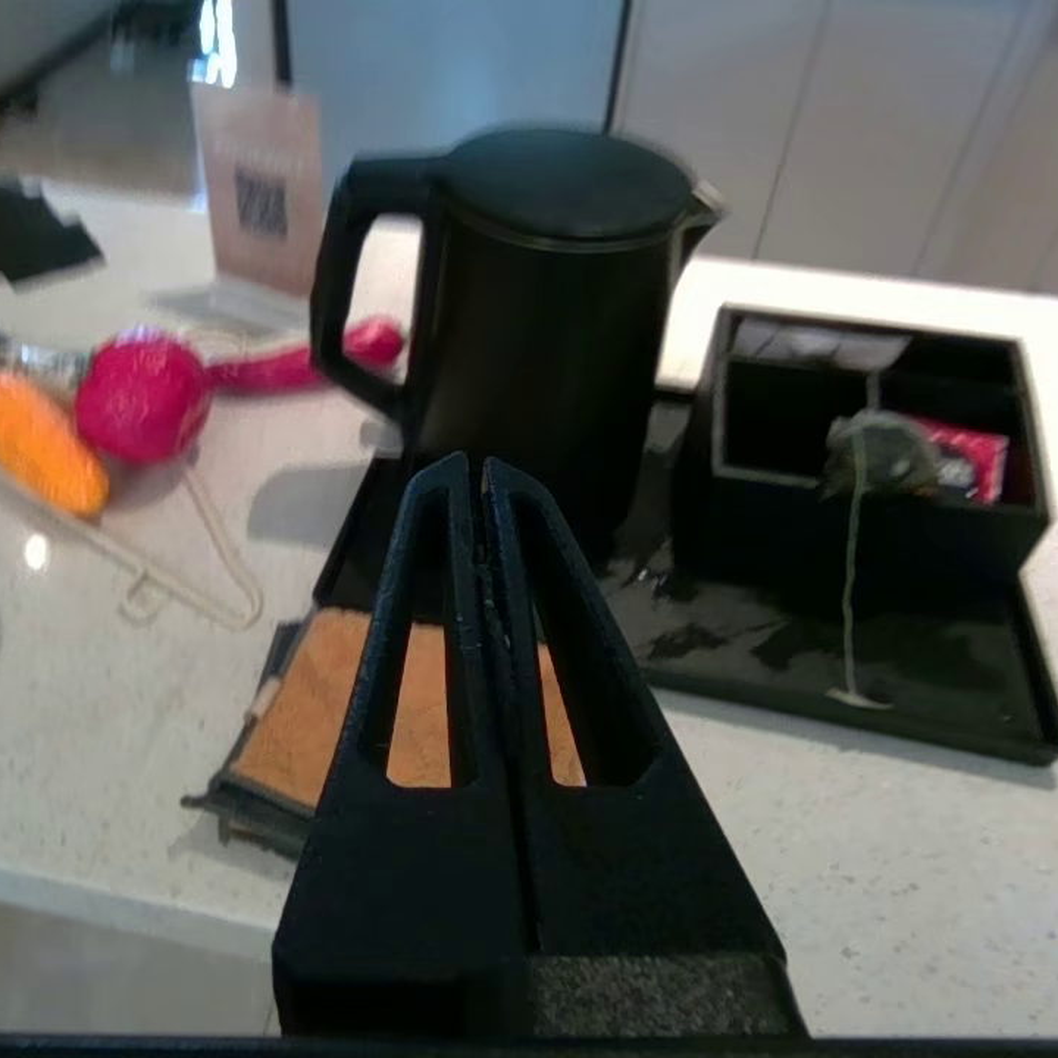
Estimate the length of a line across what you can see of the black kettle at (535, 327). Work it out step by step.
True span ≈ 17.8 cm
Edge pixels: (317, 261), (657, 364)
Span in pixels = √((657 − 317)² + (364 − 261)²) = 355 px
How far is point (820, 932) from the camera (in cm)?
38.0
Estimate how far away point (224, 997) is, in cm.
114.4
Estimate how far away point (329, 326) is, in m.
0.502
